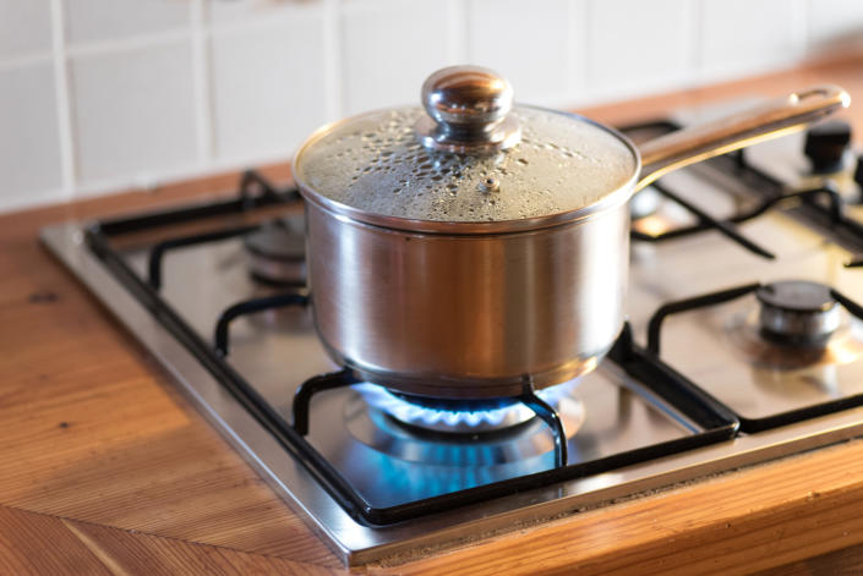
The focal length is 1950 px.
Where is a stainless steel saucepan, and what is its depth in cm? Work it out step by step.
Location: (485, 232)
Edges: (313, 291), (847, 100)
Apparent size = sqrt((847 - 313)**2 + (291 - 100)**2) = 567 px
Physical size ~ 27.1 cm
Distance from the camera = focal length * physical size / apparent size = 1950 * 27.1 / 567 = 93.2 cm
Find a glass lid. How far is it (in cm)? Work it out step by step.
Location: (465, 162)
Edges: (294, 162), (637, 159)
Apparent size = sqrt((637 - 294)**2 + (162 - 159)**2) = 343 px
Physical size ~ 16.6 cm
Distance from the camera = focal length * physical size / apparent size = 1950 * 16.6 / 343 = 94.4 cm
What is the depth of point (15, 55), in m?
1.270
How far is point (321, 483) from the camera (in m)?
0.955
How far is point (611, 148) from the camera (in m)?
0.974
